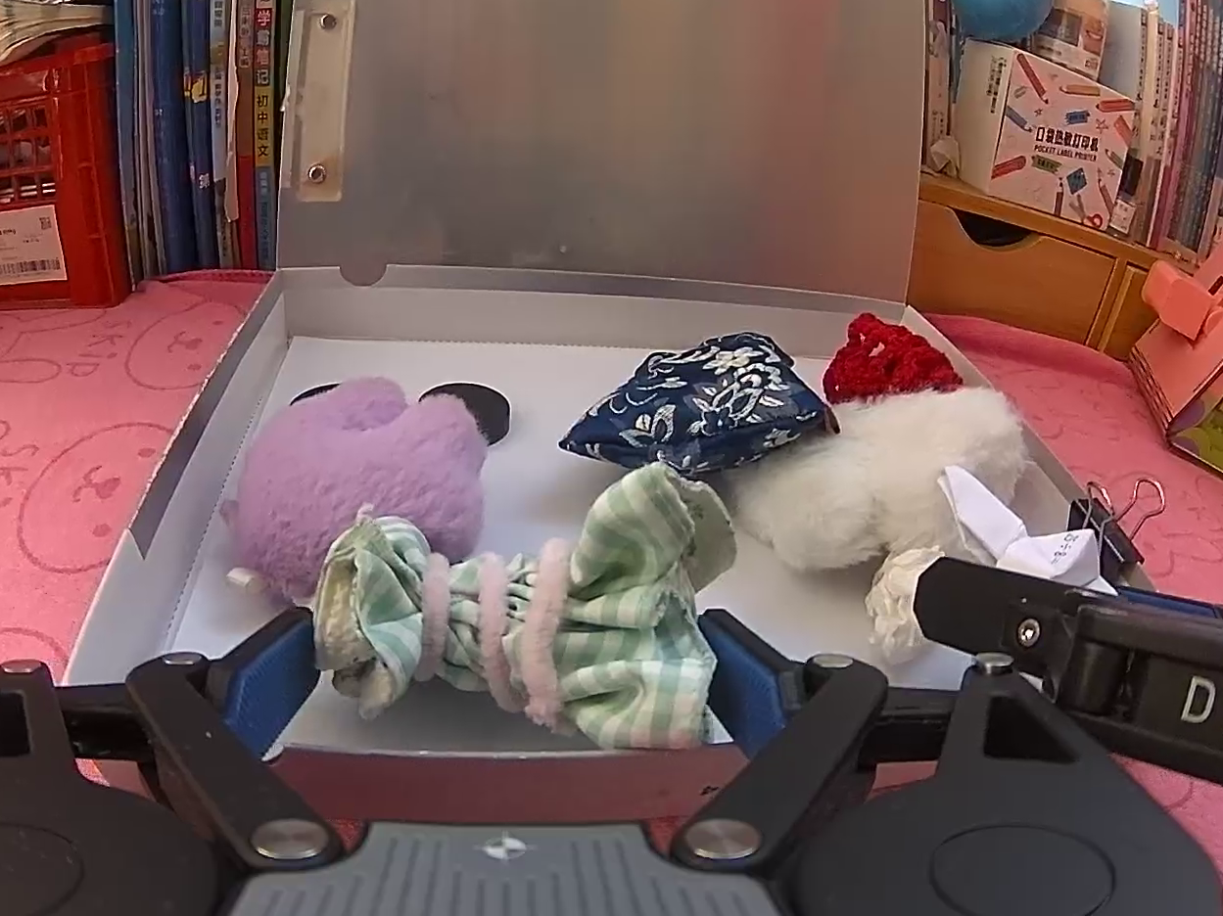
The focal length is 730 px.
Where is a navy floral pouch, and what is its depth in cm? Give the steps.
Pixel: (696, 414)
Opposite edges: (568, 452), (799, 376)
Span in pixels = √((799 − 568)² + (452 − 376)²) = 243 px
True span ≈ 7.5 cm
Depth = focal length × true span / span in pixels = 730 × 7.5 / 243 = 22.5 cm
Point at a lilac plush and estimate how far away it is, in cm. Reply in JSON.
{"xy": [353, 492], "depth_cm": 17.2}
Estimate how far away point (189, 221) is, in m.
0.350
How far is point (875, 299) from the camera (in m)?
0.339
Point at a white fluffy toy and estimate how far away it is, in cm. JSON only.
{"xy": [882, 482], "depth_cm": 18.6}
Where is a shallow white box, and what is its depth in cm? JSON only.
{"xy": [197, 463], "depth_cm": 20.1}
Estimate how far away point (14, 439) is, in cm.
24.0
